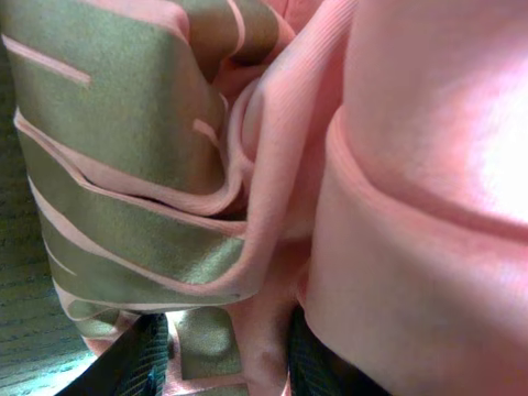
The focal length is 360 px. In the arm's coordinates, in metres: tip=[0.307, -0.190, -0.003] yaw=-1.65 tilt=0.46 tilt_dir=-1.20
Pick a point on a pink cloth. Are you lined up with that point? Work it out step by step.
Pink cloth: at (416, 198)
Going straight down, the gripper lands at: (217, 325)
Gap right in the image ≈ 0.018 m
Gap up in the image ≈ 0.043 m
Image right, in the arm's axes = (cos(yaw), sin(yaw)) = (cos(-1.65), sin(-1.65)) = (-0.079, -0.997)
Image up, in the arm's axes = (-sin(yaw), cos(yaw)) = (0.997, -0.079)
Move = gap right × image right + gap up × image up = 0.018 × (-0.079, -0.997) + 0.043 × (0.997, -0.079) = (0.041, -0.021) m
Goal = tip + move = (0.307, -0.190) + (0.041, -0.021) = (0.348, -0.211) m
Distance to move = √(0.041² + (-0.021)²) = 0.046 m
Lined up (within 0.02 m)? 0.046 ≥ 0.02, so no
